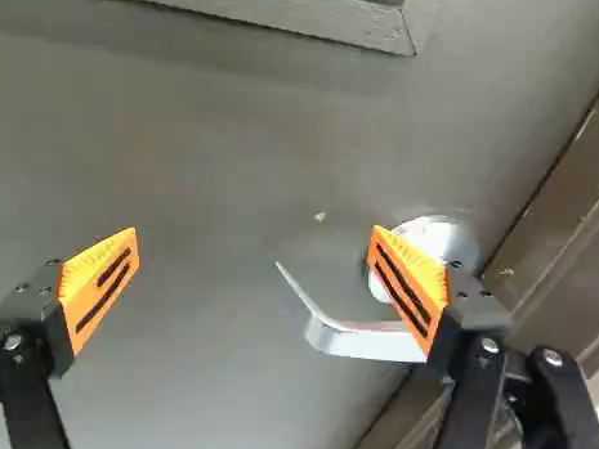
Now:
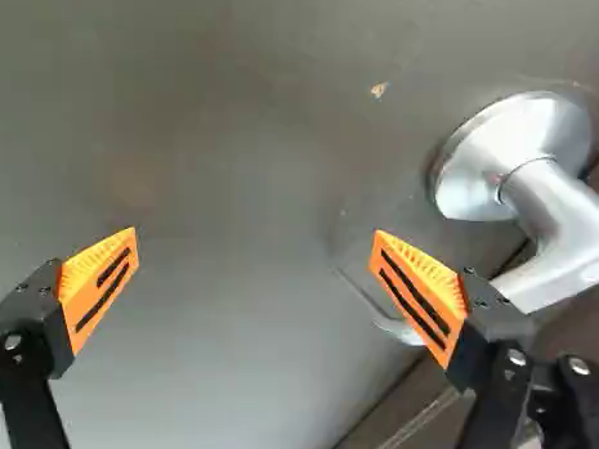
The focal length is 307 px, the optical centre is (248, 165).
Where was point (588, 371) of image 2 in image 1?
on the gripper
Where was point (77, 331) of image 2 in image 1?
on the gripper
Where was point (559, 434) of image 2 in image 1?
on the gripper
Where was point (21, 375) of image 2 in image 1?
on the gripper
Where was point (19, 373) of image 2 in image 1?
on the gripper
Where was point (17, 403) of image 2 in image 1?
on the gripper
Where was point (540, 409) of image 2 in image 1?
on the gripper
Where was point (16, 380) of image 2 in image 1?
on the gripper
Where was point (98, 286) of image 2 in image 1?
on the gripper
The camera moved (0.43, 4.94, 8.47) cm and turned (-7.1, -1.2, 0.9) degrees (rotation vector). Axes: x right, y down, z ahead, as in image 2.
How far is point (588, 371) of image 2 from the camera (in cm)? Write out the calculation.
In image 1: it moves with the camera, so can't triangulate
Estimated depth ≈ 9.4 cm
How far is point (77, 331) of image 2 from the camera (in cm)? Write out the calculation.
In image 1: it moves with the camera, so can't triangulate
Estimated depth ≈ 12.6 cm
